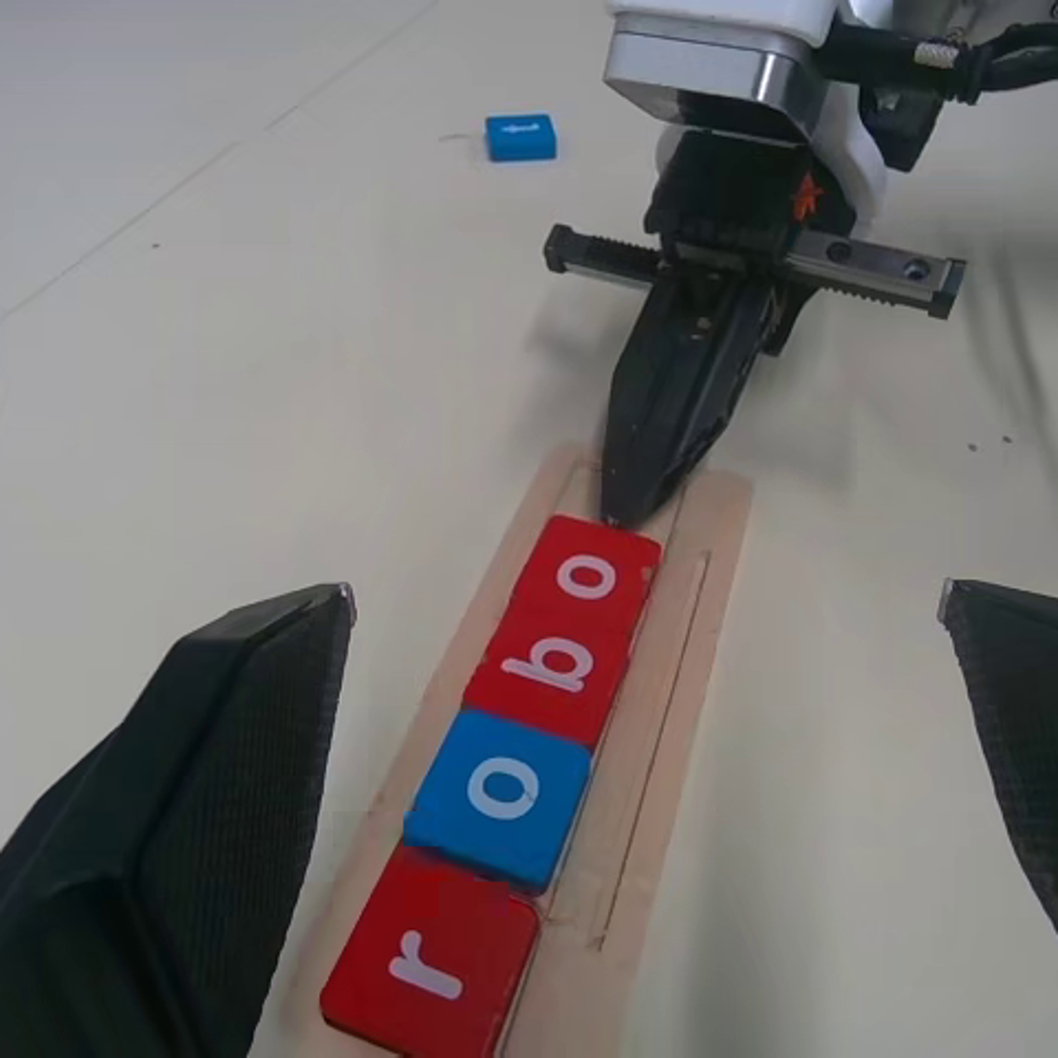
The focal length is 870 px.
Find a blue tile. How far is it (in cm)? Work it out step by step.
Location: (503, 787)
Opposite edges: (431, 768), (570, 824)
Apparent size = sqrt((570 - 431)^2 + (824 - 768)^2) = 150 px
Physical size ≈ 3.2 cm
Distance = focal length * physical size / apparent size = 870 * 3.2 / 150 = 18.6 cm
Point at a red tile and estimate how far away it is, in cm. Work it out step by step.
Location: (426, 979)
Opposite edges: (352, 930), (515, 992)
Apparent size = sqrt((515 - 352)^2 + (992 - 930)^2) = 174 px
Physical size ≈ 3.3 cm
Distance = focal length * physical size / apparent size = 870 * 3.3 / 174 = 16.5 cm
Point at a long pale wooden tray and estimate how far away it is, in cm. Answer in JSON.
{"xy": [571, 1001], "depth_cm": 15.9}
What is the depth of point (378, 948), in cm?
16.0
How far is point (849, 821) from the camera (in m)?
0.184
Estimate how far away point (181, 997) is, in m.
0.063
